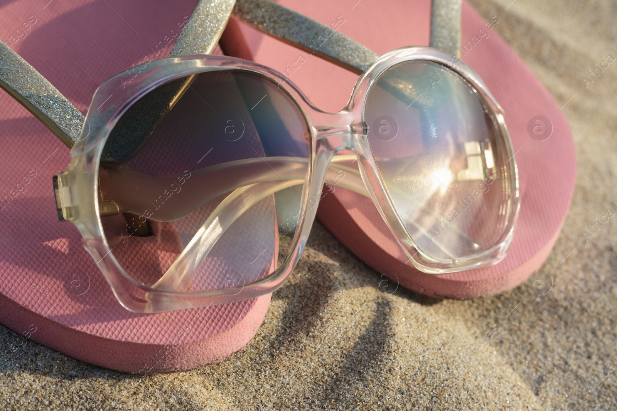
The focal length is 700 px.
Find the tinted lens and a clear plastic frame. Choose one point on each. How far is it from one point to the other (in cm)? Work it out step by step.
Tinted lens: at (202, 177), depth ≈ 19.4 cm
Clear plastic frame: at (324, 166), depth ≈ 19.7 cm
Difference in the image plane ≈ 3.4 cm
Depth difference = 19.7 - 19.4 = 0.3 cm
Total distance = √(difference in the image plane² + depth difference²) = √(3.4² + 0.3²) = 3.4 cm
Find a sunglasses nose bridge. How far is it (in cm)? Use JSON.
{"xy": [341, 136], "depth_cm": 19.9}
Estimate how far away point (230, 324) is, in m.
0.193
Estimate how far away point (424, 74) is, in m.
0.224
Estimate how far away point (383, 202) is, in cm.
20.2
